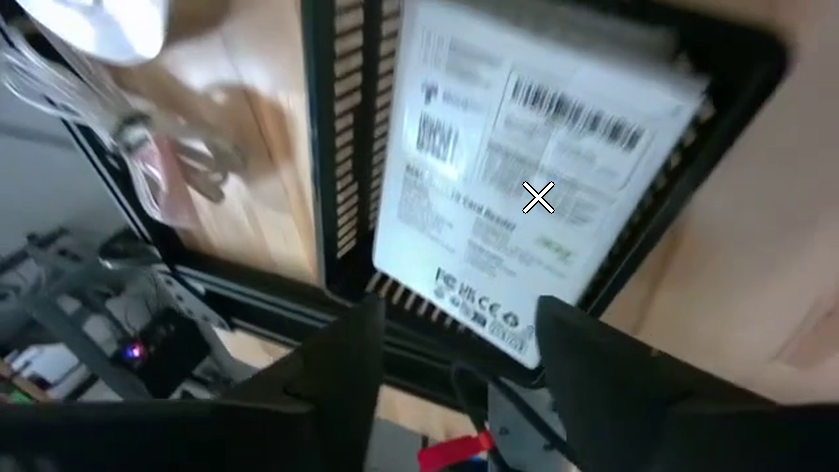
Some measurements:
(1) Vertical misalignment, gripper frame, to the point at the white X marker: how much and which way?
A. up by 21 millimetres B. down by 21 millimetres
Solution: A
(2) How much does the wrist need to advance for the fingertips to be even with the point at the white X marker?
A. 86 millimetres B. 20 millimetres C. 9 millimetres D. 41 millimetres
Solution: D
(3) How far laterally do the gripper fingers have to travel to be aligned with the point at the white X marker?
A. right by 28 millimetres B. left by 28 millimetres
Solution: A
